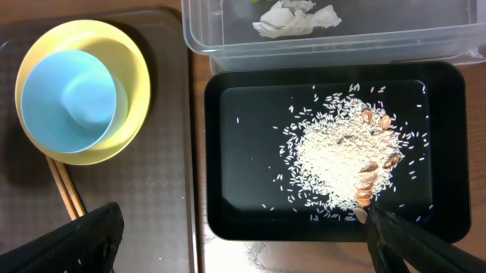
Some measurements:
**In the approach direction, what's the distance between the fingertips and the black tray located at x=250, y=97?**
Close to 231 millimeters.

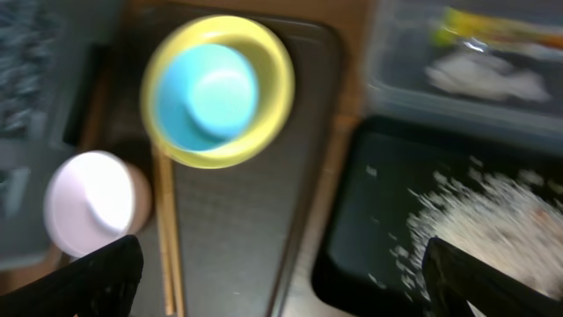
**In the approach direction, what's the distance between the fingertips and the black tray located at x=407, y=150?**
Close to 207 millimeters.

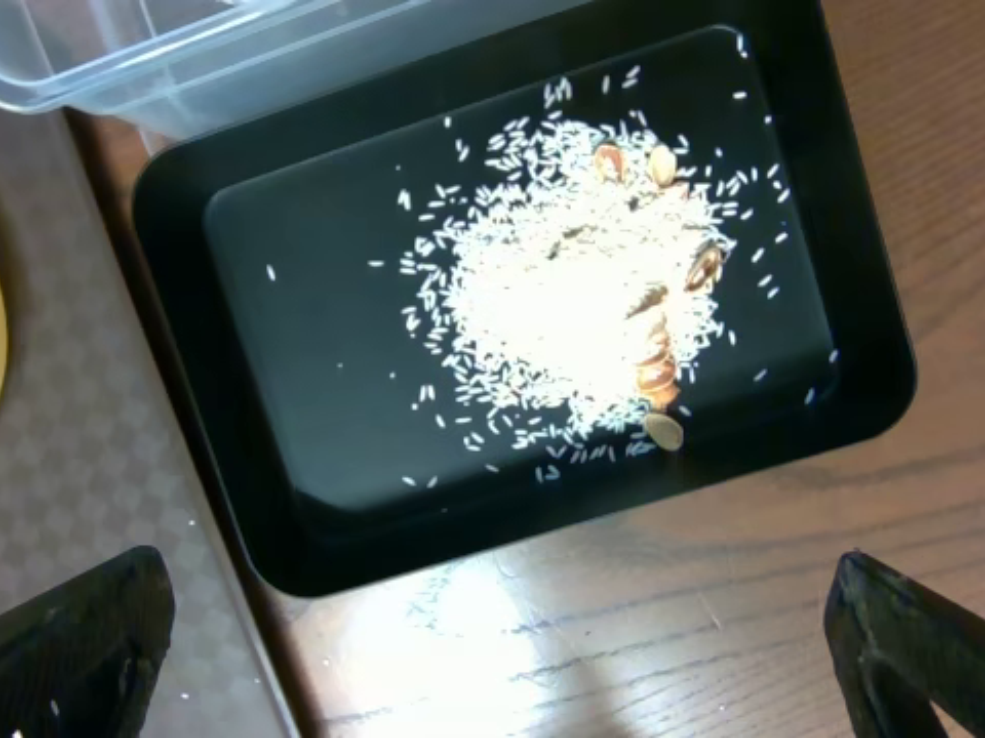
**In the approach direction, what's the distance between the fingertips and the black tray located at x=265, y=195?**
Close to 226 millimeters.

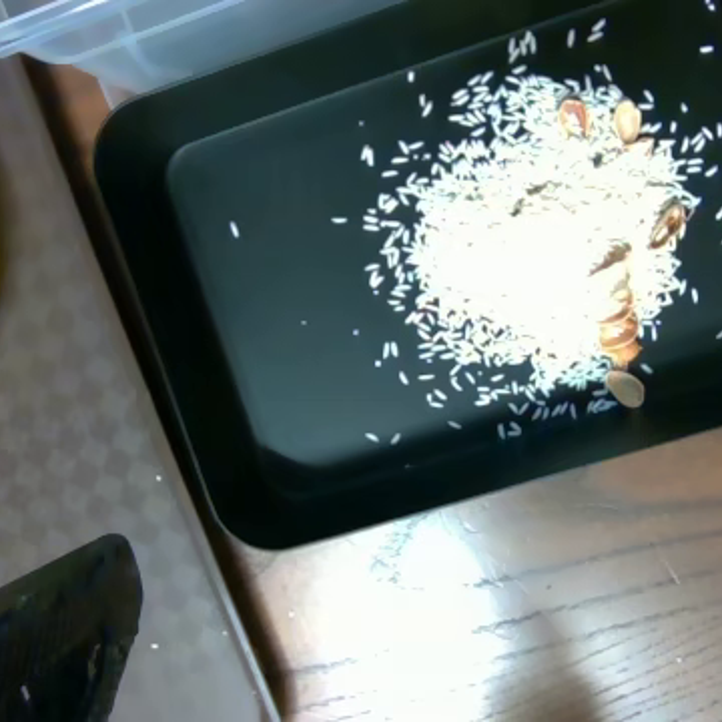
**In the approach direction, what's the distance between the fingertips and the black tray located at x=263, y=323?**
Close to 202 millimeters.

